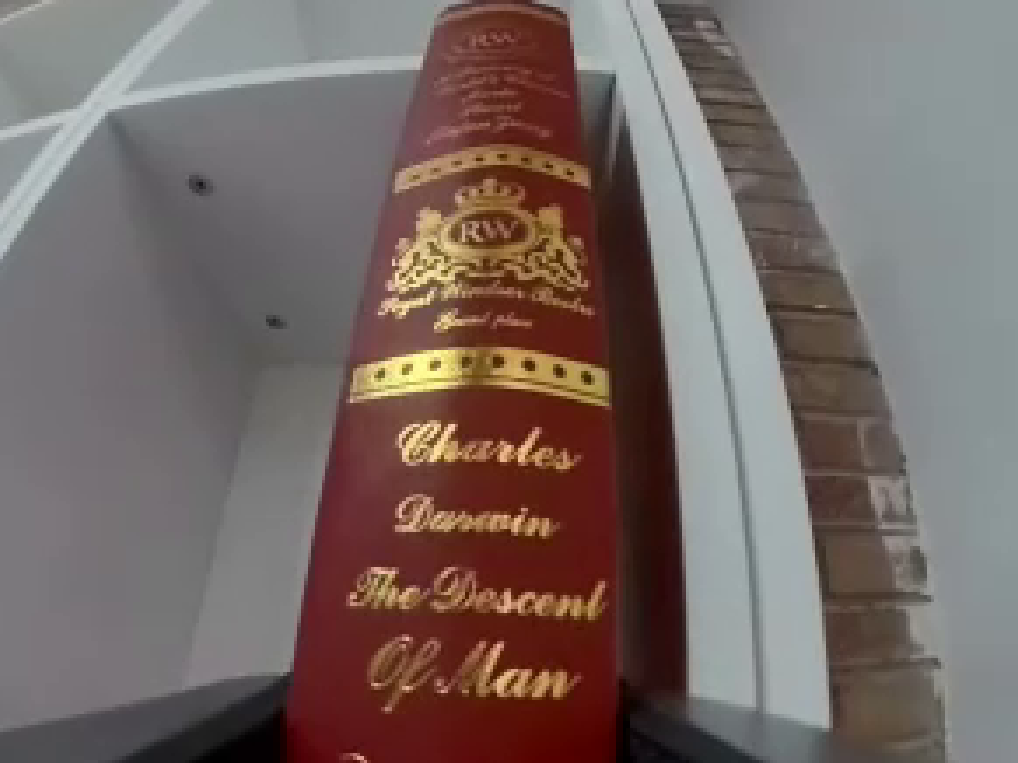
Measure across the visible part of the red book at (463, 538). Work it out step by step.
Actual size ≈ 4.9 cm
Edge pixels: (318, 526), (614, 551)
Size in pixels = √((614 − 318)² + (551 − 526)²) = 297 px
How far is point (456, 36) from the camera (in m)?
0.12
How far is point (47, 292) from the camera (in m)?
0.20
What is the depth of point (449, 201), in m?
0.10
